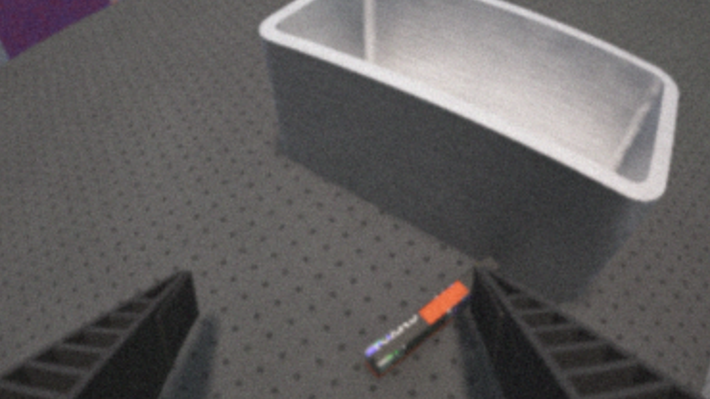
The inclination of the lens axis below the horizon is 53 deg.
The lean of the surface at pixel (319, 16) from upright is 0 deg.
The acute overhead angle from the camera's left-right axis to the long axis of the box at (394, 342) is 37 deg.
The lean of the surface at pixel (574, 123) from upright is 0 deg.
